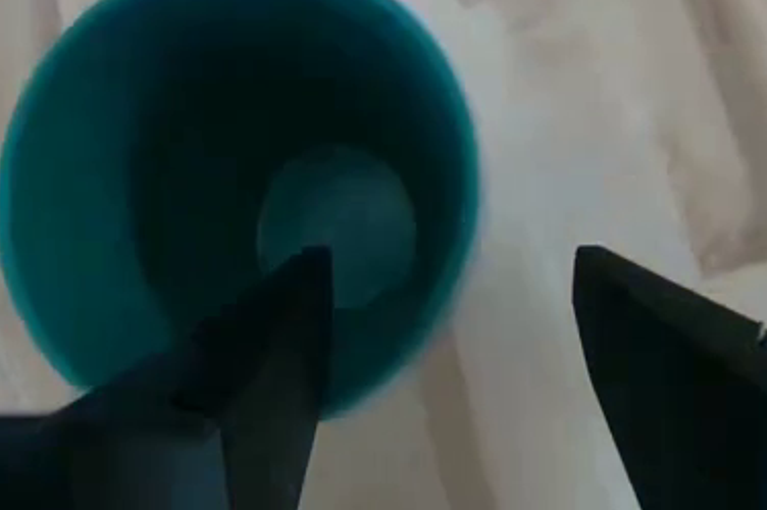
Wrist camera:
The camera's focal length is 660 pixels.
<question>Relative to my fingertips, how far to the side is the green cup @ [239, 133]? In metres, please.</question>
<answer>0.052 metres left</answer>
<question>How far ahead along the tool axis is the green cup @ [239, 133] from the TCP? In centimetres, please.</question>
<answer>6.7 centimetres</answer>
